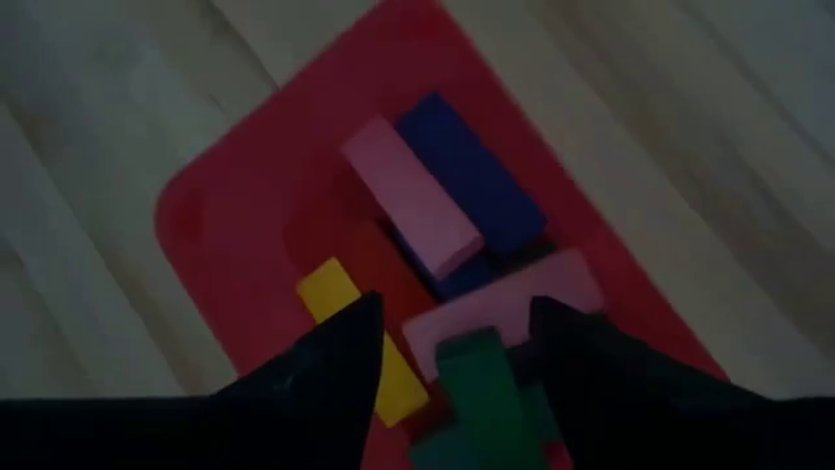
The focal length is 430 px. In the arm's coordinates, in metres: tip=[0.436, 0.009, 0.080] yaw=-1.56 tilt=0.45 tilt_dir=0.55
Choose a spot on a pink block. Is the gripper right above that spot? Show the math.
Pink block: at (502, 313)
Going straight down, the gripper lands at: (483, 289)
Gap right in the image: about 0.008 m
Gap up in the image: about -0.009 m
Image right, in the arm's axes = (cos(yaw), sin(yaw)) = (cos(-1.56), sin(-1.56)) = (0.011, -1.000)
Image up, in the arm's axes = (-sin(yaw), cos(yaw)) = (1.000, 0.011)
Move = gap right * image right + gap up * image up = 0.008 * (0.011, -1.000) + (-0.009) * (1.000, 0.011) = (-0.009, -0.008) m
Target = tip + move = (0.436, 0.009) + (-0.009, -0.008) = (0.427, 0.001) m
Distance to move = sqrt((-0.009)^2 + (-0.008)^2) = 0.012 m
Lined up (within 0.02 m)? 0.012 < 0.02, so yes
